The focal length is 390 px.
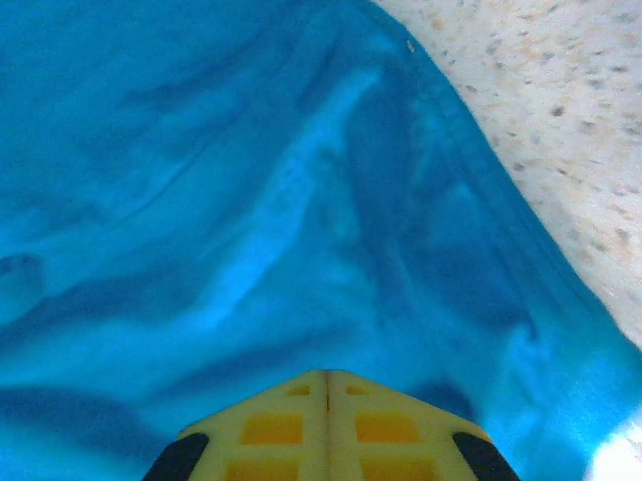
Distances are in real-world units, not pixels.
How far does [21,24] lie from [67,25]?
0.065 ft

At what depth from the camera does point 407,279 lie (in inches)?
4.80

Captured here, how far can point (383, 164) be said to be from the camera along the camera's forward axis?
0.396 ft

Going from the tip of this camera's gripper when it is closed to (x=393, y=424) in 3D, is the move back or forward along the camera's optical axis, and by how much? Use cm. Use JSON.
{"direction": "back", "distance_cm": 2.2}

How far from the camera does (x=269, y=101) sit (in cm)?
12.6

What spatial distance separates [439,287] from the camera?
120 mm

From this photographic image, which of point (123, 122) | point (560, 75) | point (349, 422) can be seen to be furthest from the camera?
point (123, 122)

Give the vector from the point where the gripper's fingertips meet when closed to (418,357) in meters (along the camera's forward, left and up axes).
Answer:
(0.032, -0.029, -0.001)

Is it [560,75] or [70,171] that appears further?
[70,171]

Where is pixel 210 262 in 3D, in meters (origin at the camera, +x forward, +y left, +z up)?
(0.137, 0.039, -0.006)

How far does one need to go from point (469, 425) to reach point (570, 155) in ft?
0.283

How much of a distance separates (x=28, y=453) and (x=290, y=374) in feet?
0.393

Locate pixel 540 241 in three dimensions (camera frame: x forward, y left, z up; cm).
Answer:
(11.4, -6.4, 0.1)

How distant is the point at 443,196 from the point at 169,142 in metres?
0.094

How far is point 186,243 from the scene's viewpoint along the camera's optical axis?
5.55 inches

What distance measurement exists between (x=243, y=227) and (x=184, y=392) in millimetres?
70

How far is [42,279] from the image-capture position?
0.160 metres

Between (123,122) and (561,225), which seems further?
(123,122)

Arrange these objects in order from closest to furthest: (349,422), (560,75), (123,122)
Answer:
(349,422) < (560,75) < (123,122)

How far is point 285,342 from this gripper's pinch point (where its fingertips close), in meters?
0.046

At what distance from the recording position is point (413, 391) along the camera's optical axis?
0.127 metres

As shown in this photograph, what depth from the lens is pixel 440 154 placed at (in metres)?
0.114

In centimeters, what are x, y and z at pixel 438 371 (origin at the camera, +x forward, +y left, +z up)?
(12.4, -3.7, -4.0)

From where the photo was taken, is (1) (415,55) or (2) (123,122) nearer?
(1) (415,55)

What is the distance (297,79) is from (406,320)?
0.272 ft

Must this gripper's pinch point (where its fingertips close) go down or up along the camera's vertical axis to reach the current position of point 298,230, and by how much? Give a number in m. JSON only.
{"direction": "up", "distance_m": 0.039}

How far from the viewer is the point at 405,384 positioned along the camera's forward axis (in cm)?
12.7
